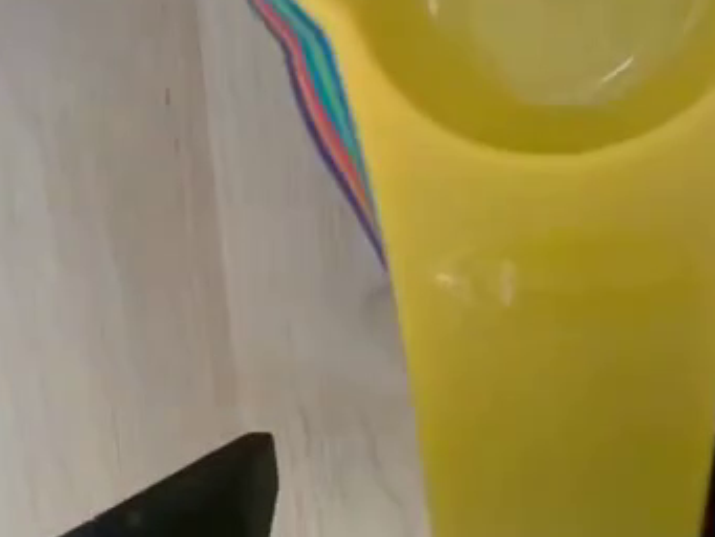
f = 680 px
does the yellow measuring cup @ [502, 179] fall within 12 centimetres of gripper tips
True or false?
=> true
